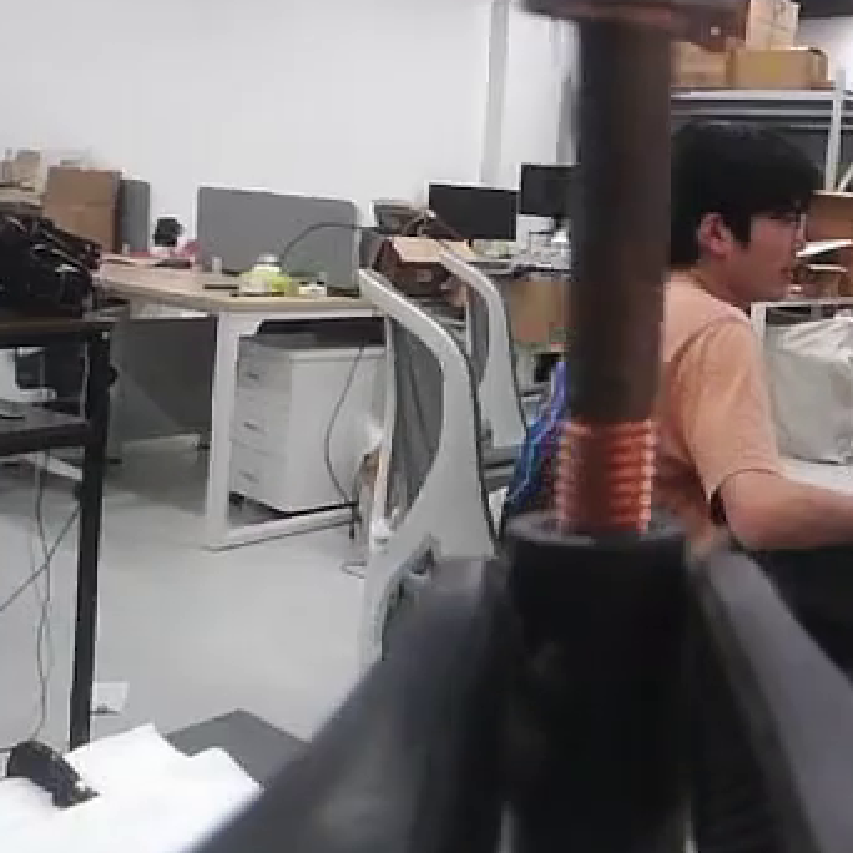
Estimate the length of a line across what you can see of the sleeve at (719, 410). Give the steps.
Real size ≈ 11.9 cm
Opposite edges: (673, 418), (769, 402)
Size in the image = √((769 - 673)² + (418 - 402)²) = 97 px
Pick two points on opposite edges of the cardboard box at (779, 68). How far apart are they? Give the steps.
Real size ≈ 50.7 cm
Opposite edges: (732, 68), (826, 68)
Size in the image = 826 - 732 = 94 px
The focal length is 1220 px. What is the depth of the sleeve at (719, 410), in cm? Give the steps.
Distance = focal length · real size / size in the image = 1220 · 11.9 / 97 = 149.7 cm
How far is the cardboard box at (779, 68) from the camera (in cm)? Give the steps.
Distance = focal length · real size / size in the image = 1220 · 50.7 / 94 = 658.0 cm
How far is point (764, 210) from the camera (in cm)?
163.7
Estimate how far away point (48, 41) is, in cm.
491.5
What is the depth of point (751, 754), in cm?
8.6
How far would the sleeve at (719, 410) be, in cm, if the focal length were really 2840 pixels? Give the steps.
Distance = focal length · real size / size in the image = 2840 · 11.9 / 97 = 348.4 cm
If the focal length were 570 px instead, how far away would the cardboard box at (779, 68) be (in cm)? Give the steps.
Distance = focal length · real size / size in the image = 570 · 50.7 / 94 = 307.4 cm
